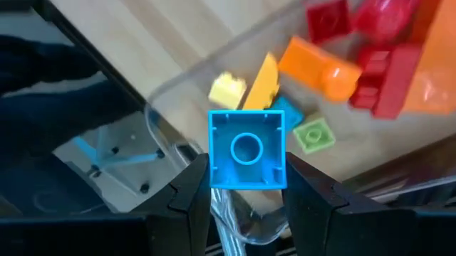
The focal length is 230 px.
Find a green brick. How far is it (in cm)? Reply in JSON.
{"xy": [314, 134], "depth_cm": 23.8}
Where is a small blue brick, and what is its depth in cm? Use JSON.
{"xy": [247, 146], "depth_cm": 9.8}
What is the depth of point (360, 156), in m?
0.267
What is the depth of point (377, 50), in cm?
18.6
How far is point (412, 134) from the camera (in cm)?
24.1
